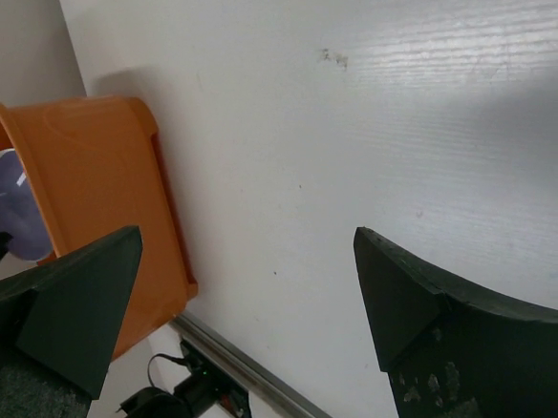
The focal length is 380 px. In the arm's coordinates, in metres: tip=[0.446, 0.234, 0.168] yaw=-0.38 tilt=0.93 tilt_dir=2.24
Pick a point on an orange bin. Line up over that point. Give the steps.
Orange bin: at (90, 153)
Spot straight below the gripper: (427, 150)
Gap right in the image ≈ -0.332 m
Gap up in the image ≈ -0.074 m
Image right, in the arm's axes = (cos(yaw), sin(yaw)) = (cos(-0.38), sin(-0.38)) = (0.929, -0.371)
Image up, in the arm's axes = (-sin(yaw), cos(yaw)) = (0.371, 0.929)
Move = gap right × image right + gap up × image up = -0.332 × (0.929, -0.371) + (-0.074) × (0.371, 0.929) = (-0.336, 0.054) m
Goal = tip + move = (0.446, 0.234) + (-0.336, 0.054) = (0.110, 0.288) m
Length of the move = √((-0.336)² + 0.054²) = 0.340 m
Lined up to begin with (within 0.02 m)? 0.340 ≥ 0.02, so no
